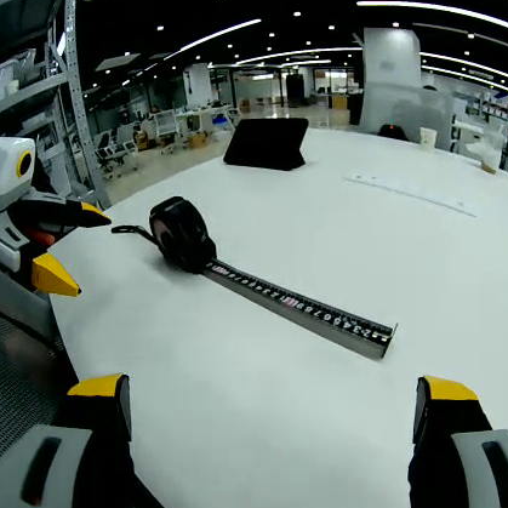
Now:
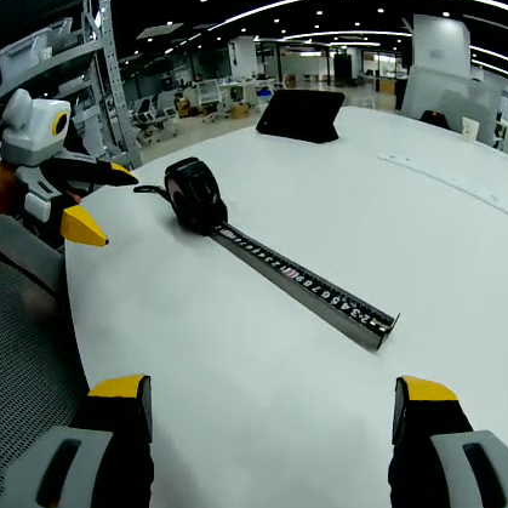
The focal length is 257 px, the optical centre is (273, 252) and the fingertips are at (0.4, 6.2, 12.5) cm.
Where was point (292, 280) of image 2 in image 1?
[293, 308]
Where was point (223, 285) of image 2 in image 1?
[219, 321]
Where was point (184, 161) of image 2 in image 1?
[169, 201]
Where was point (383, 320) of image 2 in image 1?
[383, 332]
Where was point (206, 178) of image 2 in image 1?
[194, 217]
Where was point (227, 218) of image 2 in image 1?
[216, 255]
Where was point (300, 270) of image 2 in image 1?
[298, 298]
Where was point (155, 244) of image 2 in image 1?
[143, 286]
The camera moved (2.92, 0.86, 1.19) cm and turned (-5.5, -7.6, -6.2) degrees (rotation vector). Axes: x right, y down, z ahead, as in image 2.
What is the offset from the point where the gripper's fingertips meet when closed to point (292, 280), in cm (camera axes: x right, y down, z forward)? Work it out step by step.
Match in image 1: (293, 308)
Lens distortion: small
Corrected for the turn = (293, 308) rotated by (5.5, 7.6, 6.2) degrees = (322, 287)
Shift in x = 322 - 292 = 30 px
Pixels from centre = 322 - 273 = 49 px
Depth = (focal length * move right - pixels from centre * move ahead) / shift = (257 * 2.92 - 49 * 1.19) / 30 = (750.44 - 58.31) / 30 = 692.13 / 30 = 23.1 cm
Right of the camera = (x - centre x) * depth / focal length = (292 - 273) * 23.1 / 257 = 1.7 cm
Down from the camera = (y - centre y) * depth / focal length = (280 - 252) * 23.1 / 257 = 2.5 cm
Offset = (right, down, depth) - fingertips = (1.7, 2.5, 23.1) - (0.4, 6.2, 12.5) = (1.3, -3.7, 10.6) cm
If I closed now, would that point be between the fingertips? no
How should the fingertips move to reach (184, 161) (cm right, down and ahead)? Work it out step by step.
Match in image 1: (169, 201)
Lens distortion: large, but it mostly cancels out here
Corrected for the turn = (169, 201) rotated by (5.5, 7.6, 6.2) degrees = (212, 168)
Shift in x = 212 - 184 = 28 px
Pixels from centre = 212 - 273 = -61 px
Depth = (focal length * move right - pixels from centre * move ahead) / shift = (257 * 2.92 - (-61) * 1.19) / 28 = (750.44 - (-72.59)) / 28 = 823.03 / 28 = 29.4 cm
Right of the camera: about -11.0 cm
Down from the camera: about -11.3 cm
Offset = (right, down, depth) - fingertips = (-11.0, -11.3, 29.4) - (0.4, 6.2, 12.5) = (-11.4, -17.5, 16.9) cm
If I closed now, would that point be between the fingertips? no
